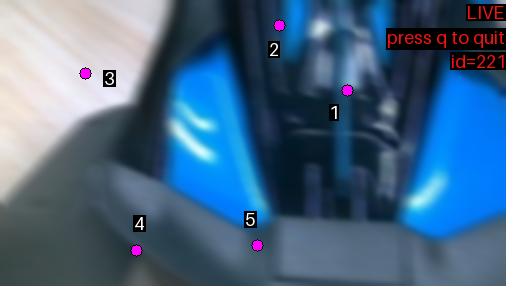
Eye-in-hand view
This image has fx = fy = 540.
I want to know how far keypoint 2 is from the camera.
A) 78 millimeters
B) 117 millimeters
A
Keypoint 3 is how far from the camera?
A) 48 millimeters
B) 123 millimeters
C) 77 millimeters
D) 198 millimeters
B
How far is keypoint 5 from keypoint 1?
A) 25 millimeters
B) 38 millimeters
A
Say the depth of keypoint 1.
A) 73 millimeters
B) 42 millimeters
A
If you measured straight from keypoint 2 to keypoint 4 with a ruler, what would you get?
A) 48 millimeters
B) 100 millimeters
A
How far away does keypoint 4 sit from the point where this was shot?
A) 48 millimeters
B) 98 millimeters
B
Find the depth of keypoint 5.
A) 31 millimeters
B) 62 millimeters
B
